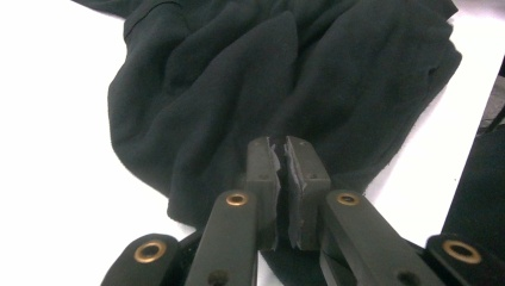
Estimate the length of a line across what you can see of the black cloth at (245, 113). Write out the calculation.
True size ≈ 19.4 cm
Endpoints: (110, 113), (418, 113)
Apparent size = 418 - 110 = 308 px
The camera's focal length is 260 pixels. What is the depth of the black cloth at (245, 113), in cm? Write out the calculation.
Distance = focal length * true size / apparent size = 260 * 19.4 / 308 = 16.4 cm
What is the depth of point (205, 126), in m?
0.136
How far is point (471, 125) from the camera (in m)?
0.194
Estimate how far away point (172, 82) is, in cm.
16.7
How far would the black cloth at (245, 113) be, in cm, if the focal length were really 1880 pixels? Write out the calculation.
Distance = focal length * true size / apparent size = 1880 * 19.4 / 308 = 118.4 cm
